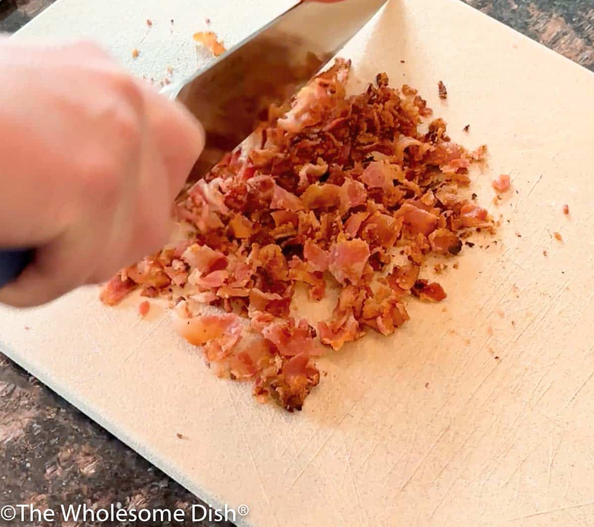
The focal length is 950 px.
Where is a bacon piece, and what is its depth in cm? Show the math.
Position in the image: (211, 330)
Opposite edges: (173, 325), (240, 333)
Span in pixels = √((240 − 173)² + (333 − 325)²) = 67 px
Actual span ≈ 3.3 cm
Depth = focal length × actual span / span in pixels = 950 × 3.3 / 67 = 46.8 cm
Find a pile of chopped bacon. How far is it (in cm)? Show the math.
Position in the image: (312, 233)
Opposite edges: (184, 337), (443, 123)
Span in pixels = √((443 − 184)² + (337 − 123)²) = 336 px
Actual span ≈ 17.2 cm
Depth = focal length × actual span / span in pixels = 950 × 17.2 / 336 = 48.6 cm
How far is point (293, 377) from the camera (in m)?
0.457
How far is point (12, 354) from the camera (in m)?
0.478
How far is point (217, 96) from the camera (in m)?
0.457
